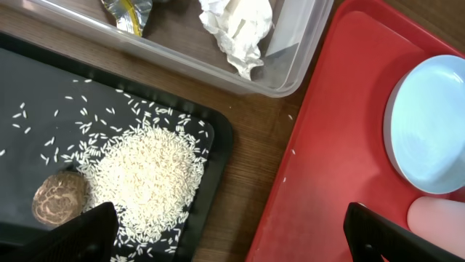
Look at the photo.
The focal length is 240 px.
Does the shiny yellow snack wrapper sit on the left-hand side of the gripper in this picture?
Yes

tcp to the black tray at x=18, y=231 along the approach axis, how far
Approximately 7.9cm.

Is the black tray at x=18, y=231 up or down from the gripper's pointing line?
In the tool frame, the vertical direction toward the black tray at x=18, y=231 is down.

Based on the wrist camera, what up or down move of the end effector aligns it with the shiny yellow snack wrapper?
Roughly 7.7cm up.

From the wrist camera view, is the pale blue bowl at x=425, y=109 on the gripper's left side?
No

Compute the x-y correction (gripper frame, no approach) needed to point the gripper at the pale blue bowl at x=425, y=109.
It's 26.8cm right and 4.3cm down in the gripper's frame.

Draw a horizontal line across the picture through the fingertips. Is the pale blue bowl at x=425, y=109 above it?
Yes.

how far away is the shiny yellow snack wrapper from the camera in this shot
Somewhere near 20.7cm.

